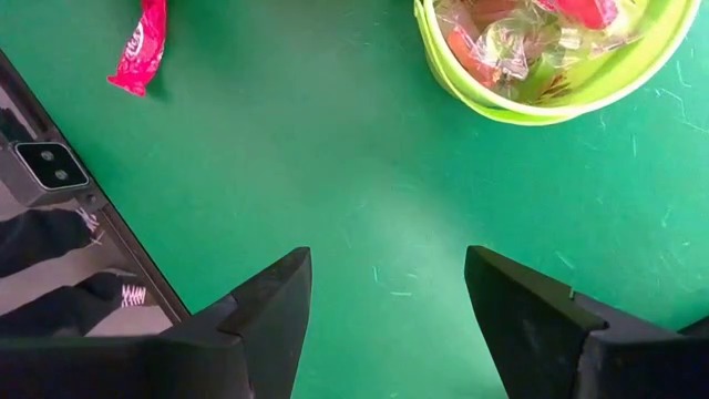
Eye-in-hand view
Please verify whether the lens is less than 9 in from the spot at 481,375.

No

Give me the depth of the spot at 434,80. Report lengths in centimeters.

30.6 cm

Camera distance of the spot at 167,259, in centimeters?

33.1 cm

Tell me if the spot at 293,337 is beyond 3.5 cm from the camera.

Yes

